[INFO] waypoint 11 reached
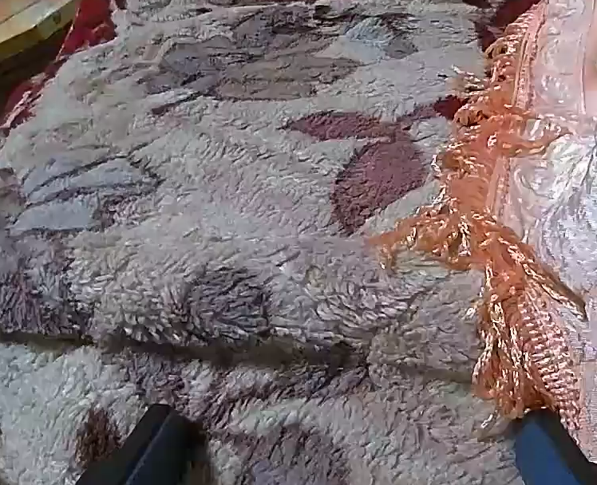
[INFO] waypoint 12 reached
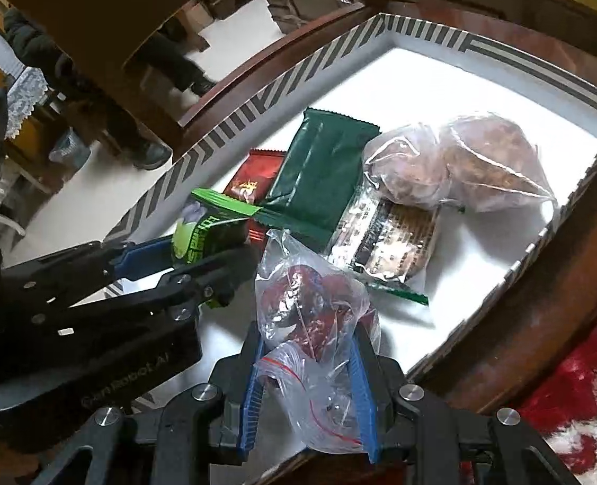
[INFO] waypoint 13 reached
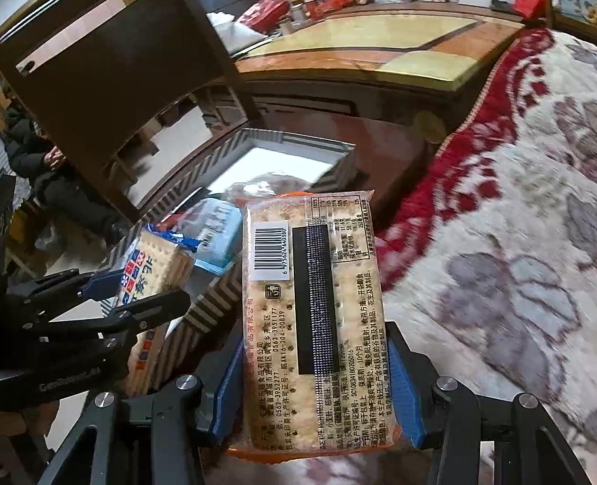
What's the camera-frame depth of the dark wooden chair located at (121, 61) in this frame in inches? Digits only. 14.3
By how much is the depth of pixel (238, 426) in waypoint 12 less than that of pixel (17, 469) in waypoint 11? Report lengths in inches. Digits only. 1.5
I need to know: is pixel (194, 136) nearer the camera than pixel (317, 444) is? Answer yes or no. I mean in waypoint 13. No.
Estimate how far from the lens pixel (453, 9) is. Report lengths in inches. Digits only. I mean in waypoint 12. 10.5
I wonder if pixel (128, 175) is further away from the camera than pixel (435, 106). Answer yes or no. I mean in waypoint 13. Yes.
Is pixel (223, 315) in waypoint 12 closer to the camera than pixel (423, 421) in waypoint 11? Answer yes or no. No.
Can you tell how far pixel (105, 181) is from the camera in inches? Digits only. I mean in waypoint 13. 16.8
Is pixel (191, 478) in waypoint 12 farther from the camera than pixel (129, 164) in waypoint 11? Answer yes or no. No.
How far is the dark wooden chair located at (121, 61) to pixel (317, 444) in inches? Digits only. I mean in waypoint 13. 22.8
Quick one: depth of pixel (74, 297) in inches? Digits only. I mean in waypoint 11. 5.1
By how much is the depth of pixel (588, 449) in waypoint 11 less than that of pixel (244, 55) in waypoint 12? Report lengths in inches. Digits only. 51.8
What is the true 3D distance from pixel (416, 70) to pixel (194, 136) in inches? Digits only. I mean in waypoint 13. 68.4
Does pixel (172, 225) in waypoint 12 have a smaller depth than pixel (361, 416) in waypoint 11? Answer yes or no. No.
